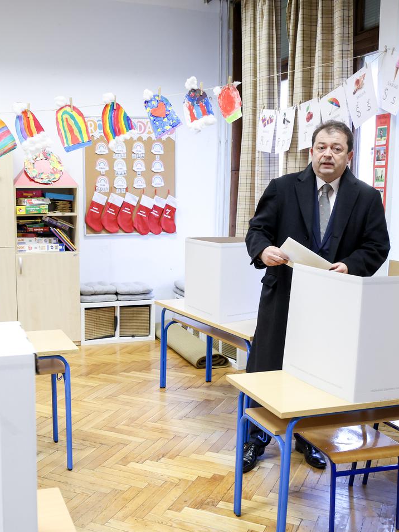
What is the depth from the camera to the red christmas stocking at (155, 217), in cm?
617.2
